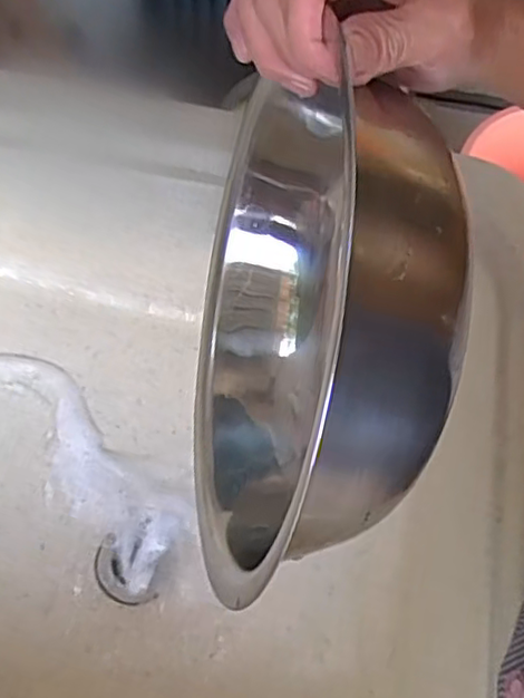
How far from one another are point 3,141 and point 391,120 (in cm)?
33.5

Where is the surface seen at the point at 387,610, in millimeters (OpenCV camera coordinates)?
(95, 196, 545)

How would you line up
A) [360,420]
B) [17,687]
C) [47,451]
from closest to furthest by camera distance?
[360,420]
[17,687]
[47,451]

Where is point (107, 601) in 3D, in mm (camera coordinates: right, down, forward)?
(-123, 200, 582)

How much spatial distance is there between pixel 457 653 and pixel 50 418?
0.377 metres

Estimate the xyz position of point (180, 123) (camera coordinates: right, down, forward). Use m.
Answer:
(-0.059, -0.163, 0.508)

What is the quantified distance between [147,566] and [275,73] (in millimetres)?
427

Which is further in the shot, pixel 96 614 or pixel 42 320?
pixel 42 320

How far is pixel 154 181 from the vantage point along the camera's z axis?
508 mm

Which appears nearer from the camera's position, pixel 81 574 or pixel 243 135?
pixel 243 135

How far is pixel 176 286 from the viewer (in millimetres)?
633

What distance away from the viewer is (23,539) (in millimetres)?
593

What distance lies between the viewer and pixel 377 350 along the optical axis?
285mm

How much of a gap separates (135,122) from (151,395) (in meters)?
0.242

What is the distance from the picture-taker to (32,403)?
2.049ft

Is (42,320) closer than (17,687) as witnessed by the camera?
No

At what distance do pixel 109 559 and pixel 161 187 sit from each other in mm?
303

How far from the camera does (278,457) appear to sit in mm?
366

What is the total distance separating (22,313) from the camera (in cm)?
63.8

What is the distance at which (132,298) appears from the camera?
0.644 m

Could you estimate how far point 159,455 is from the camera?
62.4cm

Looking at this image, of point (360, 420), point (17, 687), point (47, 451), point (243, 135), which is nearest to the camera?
point (360, 420)

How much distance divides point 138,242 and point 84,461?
0.189m
